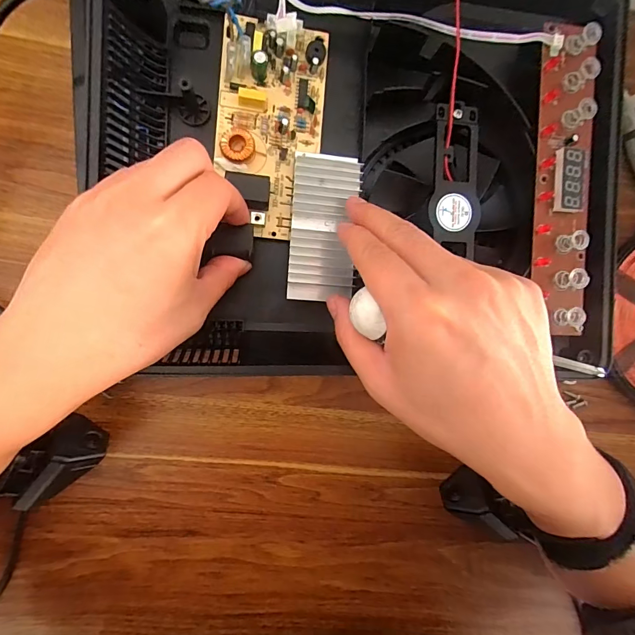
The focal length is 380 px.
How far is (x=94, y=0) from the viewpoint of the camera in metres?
0.216

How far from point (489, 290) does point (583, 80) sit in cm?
20.5

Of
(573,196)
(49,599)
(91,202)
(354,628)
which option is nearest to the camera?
(91,202)

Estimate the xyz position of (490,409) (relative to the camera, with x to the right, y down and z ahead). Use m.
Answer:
(0.079, 0.042, 0.176)

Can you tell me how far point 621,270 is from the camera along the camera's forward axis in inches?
13.37

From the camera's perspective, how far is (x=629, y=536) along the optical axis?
8.36 inches

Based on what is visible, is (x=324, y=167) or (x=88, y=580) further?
(x=88, y=580)

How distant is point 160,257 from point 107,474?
205 mm

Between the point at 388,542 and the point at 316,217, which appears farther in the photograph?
the point at 388,542

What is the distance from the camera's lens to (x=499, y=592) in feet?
1.094

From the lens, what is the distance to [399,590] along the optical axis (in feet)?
1.061

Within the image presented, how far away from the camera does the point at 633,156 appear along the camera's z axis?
1.113ft

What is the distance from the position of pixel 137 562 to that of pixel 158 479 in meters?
0.065

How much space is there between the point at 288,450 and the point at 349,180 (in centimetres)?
21.0

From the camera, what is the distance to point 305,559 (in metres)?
0.310

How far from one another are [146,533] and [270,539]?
3.75 inches

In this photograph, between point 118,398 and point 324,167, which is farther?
point 118,398

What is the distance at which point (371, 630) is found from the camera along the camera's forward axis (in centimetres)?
31.8

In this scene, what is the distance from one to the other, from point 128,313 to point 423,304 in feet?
0.438

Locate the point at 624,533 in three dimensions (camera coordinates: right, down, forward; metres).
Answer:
(0.171, 0.121, 0.213)

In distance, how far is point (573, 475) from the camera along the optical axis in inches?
7.44

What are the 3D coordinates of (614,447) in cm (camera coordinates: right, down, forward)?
(27.1, 11.9, 34.9)

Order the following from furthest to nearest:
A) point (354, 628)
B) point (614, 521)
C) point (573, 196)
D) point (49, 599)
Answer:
point (354, 628)
point (49, 599)
point (573, 196)
point (614, 521)
